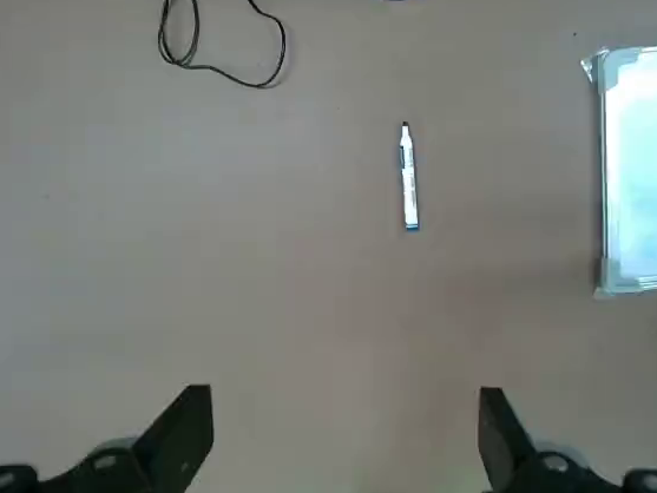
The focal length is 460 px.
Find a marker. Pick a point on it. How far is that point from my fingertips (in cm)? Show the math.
Where the fingertips would meet: at (348, 394), depth ≈ 15.6 cm
Marker: at (406, 144), depth ≈ 57.3 cm
Forward = object depth − fingertip depth = 57.3 − 15.6 = 41.7 cm
Right of the fingertips ≈ 5.1 cm
Down from the fingertips ≈ -17.8 cm
Distance = √(forward² + right² + down²) = √(41.7² + 5.1² + (-17.8)²) = 45.6 cm
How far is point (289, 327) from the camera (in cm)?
62.5
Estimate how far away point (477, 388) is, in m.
0.621
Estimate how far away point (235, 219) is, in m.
0.608
